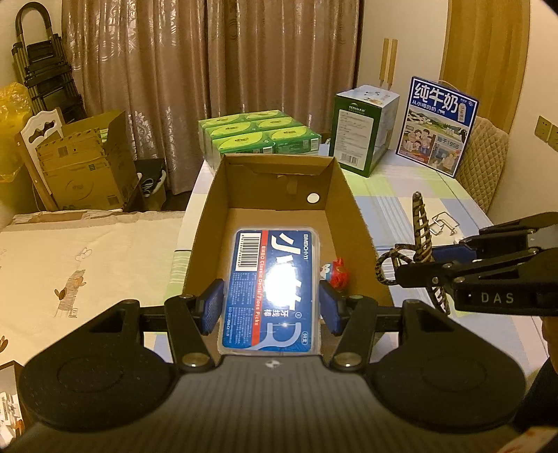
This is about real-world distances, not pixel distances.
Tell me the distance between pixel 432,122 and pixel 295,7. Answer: Straight line: 1.1 m.
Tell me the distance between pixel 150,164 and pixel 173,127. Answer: Straight line: 0.3 m.
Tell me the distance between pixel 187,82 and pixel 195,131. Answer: Straight line: 0.3 m.
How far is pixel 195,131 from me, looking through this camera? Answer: Roughly 1.6 m.
